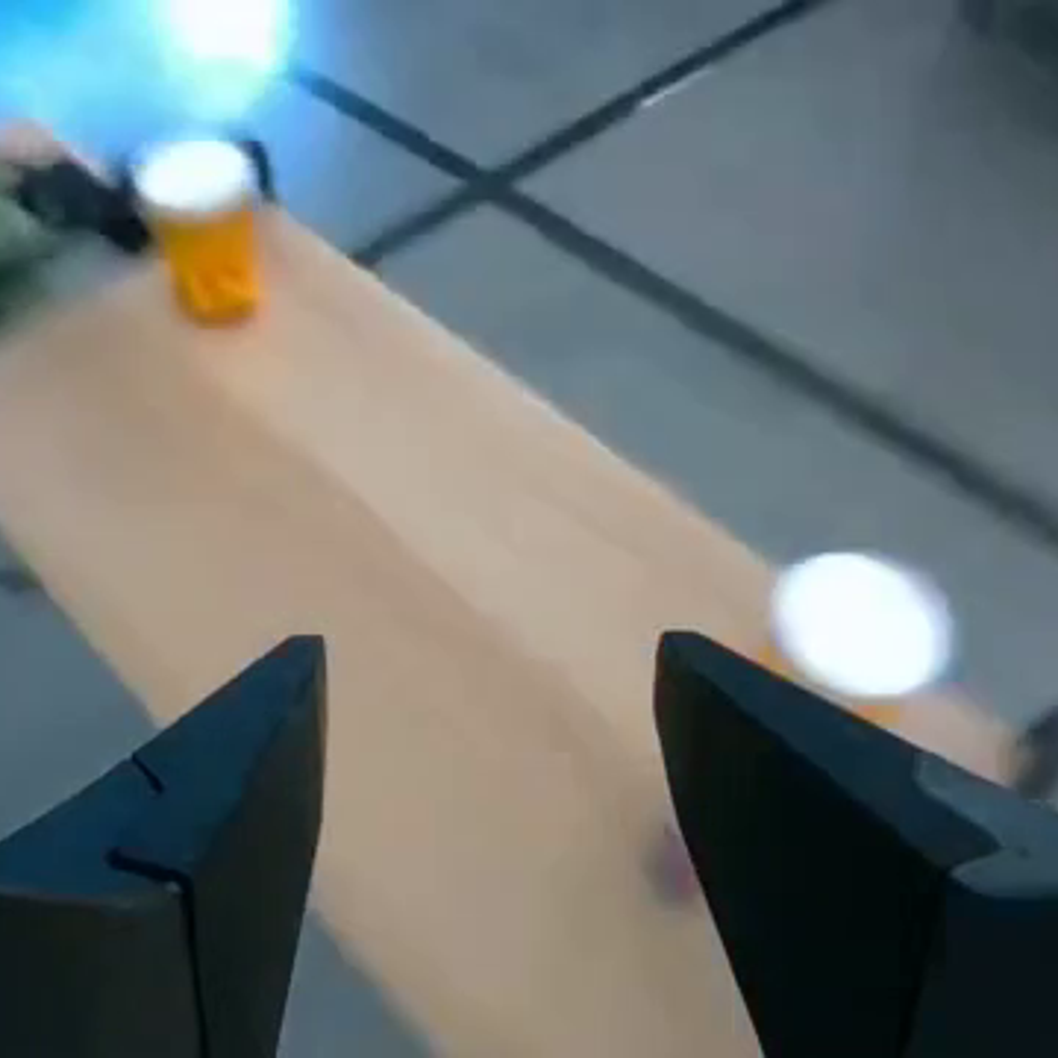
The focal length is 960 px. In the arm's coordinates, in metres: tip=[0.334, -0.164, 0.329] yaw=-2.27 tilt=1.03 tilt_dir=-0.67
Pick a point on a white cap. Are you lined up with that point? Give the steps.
White cap: pixel (856, 612)
Going straight down, the gripper lands at: (498, 1027)
Gap right in the picture ≈ 0.099 m
Gap up in the picture ≈ 0.087 m
Picture right, in the arm's axes = (cos(yaw), sin(yaw)) = (cos(-2.27), sin(-2.27)) = (-0.644, -0.765)
Picture up, in the arm's axes = (-sin(yaw), cos(yaw)) = (0.765, -0.644)
Move = gap right × picture right + gap up × picture up = 0.099 × (-0.644, -0.765) + 0.087 × (0.765, -0.644) = (0.003, -0.132) m
New position = tip + move = (0.334, -0.164) + (0.003, -0.132) = (0.337, -0.296) m
Length of the move = √(0.003² + (-0.132)²) = 0.132 m
Lined up (within 0.02 m)? 0.132 ≥ 0.02, so no
